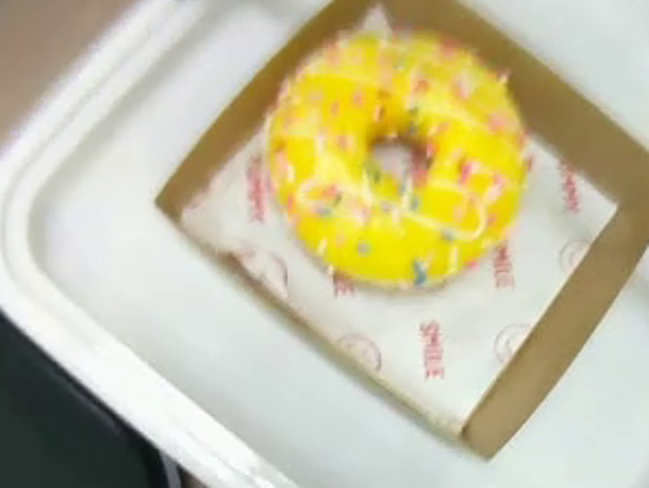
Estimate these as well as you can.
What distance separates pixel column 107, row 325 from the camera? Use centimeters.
27.7
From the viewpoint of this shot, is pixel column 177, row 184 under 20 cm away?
No.
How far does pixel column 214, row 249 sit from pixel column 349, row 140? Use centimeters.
6.2
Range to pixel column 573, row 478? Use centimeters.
27.3
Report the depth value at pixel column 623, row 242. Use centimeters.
27.6
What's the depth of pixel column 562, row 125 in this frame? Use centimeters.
28.8
